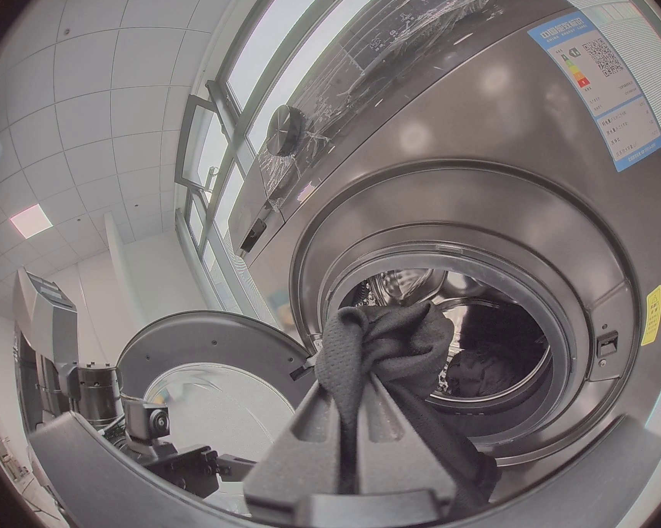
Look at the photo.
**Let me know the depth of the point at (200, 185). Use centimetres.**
Roughly 249.5 cm.

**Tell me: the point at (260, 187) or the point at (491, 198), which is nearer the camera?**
The point at (491, 198) is closer to the camera.

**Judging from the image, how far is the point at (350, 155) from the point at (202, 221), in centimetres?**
Just about 316.2 cm.

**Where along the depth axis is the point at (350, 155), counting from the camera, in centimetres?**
Approximately 16.5 cm.

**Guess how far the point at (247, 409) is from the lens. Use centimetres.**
Looks like 24.5 cm.

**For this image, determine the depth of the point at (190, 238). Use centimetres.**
The point at (190, 238) sits about 333.9 cm away.

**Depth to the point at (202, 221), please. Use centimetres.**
263.2 cm or so.

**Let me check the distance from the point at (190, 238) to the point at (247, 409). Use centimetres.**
That's roughly 404.9 cm.

